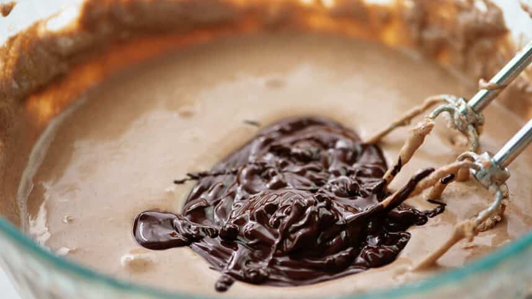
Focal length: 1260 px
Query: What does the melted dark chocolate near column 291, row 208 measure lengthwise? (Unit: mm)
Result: 113 mm
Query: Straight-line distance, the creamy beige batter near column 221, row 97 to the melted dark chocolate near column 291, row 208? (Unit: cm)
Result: 10.3 cm
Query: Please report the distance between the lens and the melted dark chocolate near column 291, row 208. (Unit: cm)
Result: 44.7 cm
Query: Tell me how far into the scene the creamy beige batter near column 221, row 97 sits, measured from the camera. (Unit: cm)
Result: 53.5 cm
